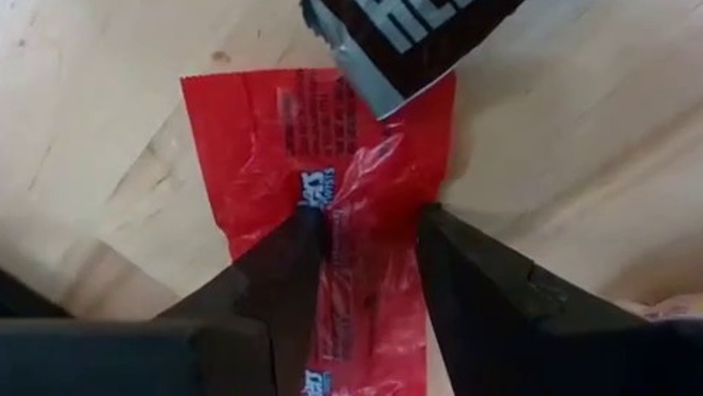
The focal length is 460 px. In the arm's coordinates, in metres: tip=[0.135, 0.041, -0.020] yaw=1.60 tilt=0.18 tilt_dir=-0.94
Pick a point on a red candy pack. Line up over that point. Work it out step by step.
Red candy pack: at (296, 146)
Going straight down, the gripper lands at: (369, 224)
Error right in the image ≈ -0.015 m
Error up in the image ≈ 0.021 m
Image right, in the arm's axes = (cos(yaw), sin(yaw)) = (cos(1.60), sin(1.60)) = (-0.029, 1.000)
Image up, in the arm's axes = (-sin(yaw), cos(yaw)) = (-1.000, -0.029)
Move = error right × image right + error up × image up = -0.015 × (-0.029, 1.000) + 0.021 × (-1.000, -0.029) = (-0.021, -0.016) m
Target = tip + move = (0.135, 0.041) + (-0.021, -0.016) = (0.114, 0.025) m
Length of the move = √((-0.021)² + (-0.016)²) = 0.026 m
Lined up already (within 0.02 m)? 0.026 ≥ 0.02, so no
